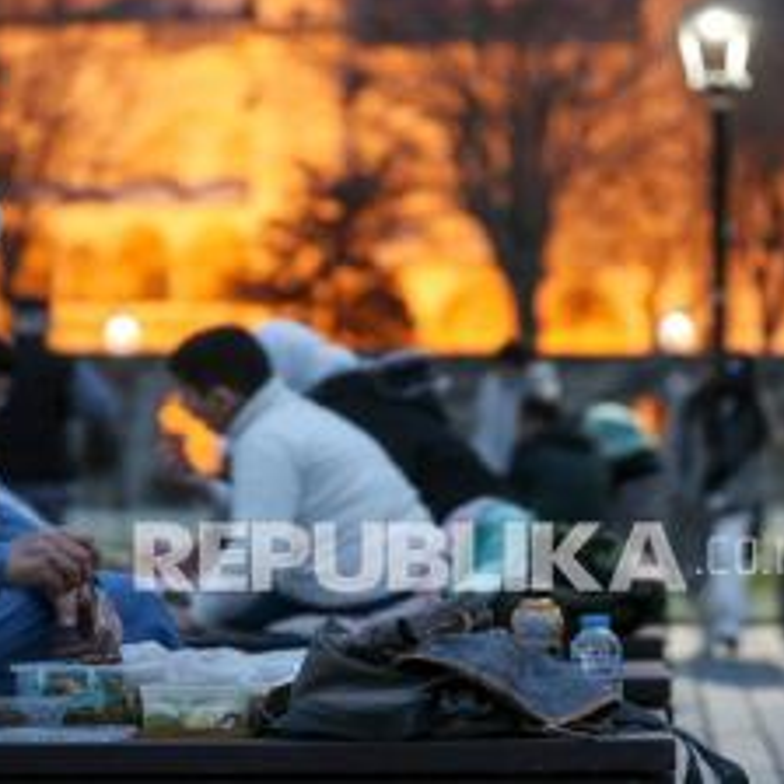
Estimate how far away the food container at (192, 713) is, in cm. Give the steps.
Edge pixels: (138, 696), (259, 696)
True size ≈ 18.3 cm
Apparent size = 259 - 138 = 121 px
Focal length ≈ 4430 px
Depth = focal length × true size / apparent size = 4430 × 18.3 / 121 = 670.0 cm
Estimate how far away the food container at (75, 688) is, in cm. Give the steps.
Edge pixels: (14, 690), (137, 694)
True size ≈ 19.0 cm
Apparent size = √((137 - 14)² + (694 - 690)²) = 123 px
Depth = focal length × true size / apparent size = 4430 × 19.0 / 123 = 684.3 cm
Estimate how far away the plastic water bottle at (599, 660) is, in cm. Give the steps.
Edge pixels: (583, 614), (619, 698)
True size ≈ 15.5 cm
Apparent size = √((619 - 583)² + (698 - 614)²) = 91 px
Depth = focal length × true size / apparent size = 4430 × 15.5 / 91 = 754.6 cm
